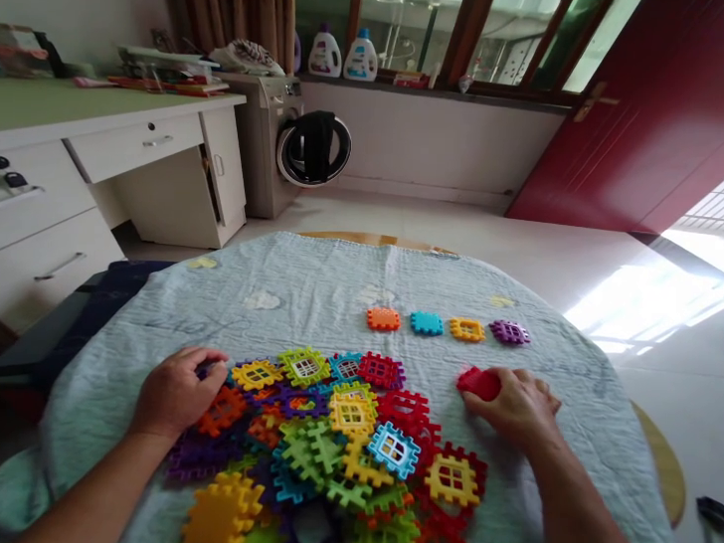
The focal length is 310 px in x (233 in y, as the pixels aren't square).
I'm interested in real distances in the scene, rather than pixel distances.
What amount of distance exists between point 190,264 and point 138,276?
0.099 meters

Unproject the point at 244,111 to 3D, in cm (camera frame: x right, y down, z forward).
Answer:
(-48.4, -87.8, 119.5)

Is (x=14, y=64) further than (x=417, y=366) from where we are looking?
Yes

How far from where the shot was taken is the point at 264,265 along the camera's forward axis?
0.628 m

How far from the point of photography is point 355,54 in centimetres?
155.5

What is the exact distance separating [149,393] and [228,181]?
1.163 meters

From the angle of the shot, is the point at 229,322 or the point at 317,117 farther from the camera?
the point at 317,117

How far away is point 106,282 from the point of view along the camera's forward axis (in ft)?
1.835

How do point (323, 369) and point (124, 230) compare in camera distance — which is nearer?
point (323, 369)

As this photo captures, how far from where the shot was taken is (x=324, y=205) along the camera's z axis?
1932 mm

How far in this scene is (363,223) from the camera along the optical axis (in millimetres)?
1775

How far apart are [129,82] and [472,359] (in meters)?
1.378

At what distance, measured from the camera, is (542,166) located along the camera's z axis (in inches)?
75.68

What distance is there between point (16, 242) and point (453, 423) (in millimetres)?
794

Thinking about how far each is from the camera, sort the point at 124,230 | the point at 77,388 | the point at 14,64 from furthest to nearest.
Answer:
the point at 124,230, the point at 14,64, the point at 77,388

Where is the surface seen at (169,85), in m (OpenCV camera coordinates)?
(-0.602, -0.777, 0.899)

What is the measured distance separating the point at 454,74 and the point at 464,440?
7.308 ft

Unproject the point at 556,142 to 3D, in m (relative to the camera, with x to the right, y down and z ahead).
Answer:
(1.145, -1.017, 1.748)

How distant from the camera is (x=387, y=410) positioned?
1.325 ft

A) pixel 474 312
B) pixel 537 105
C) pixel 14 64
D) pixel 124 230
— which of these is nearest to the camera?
pixel 474 312

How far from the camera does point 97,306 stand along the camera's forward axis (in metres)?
0.510

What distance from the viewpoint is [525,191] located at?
2110mm

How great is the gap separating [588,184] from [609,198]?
0.284 m
